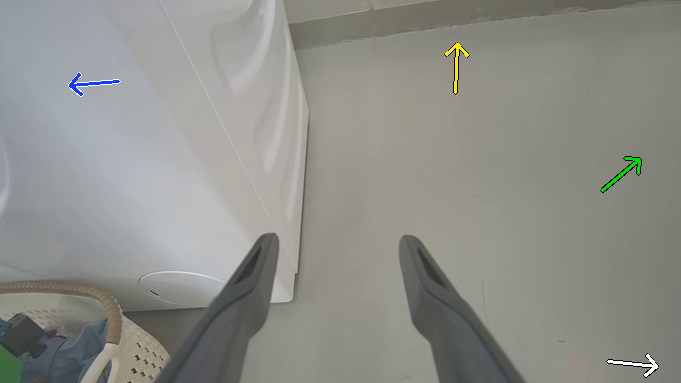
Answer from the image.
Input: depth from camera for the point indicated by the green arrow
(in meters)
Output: 0.470m
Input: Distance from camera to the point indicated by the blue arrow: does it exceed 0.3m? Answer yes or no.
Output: no
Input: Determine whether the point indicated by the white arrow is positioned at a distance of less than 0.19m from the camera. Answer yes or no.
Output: no
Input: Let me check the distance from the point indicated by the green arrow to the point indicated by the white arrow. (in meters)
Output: 0.318m
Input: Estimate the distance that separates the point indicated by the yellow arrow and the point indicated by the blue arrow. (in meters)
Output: 0.849m
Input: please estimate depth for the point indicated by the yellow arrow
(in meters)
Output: 0.792m
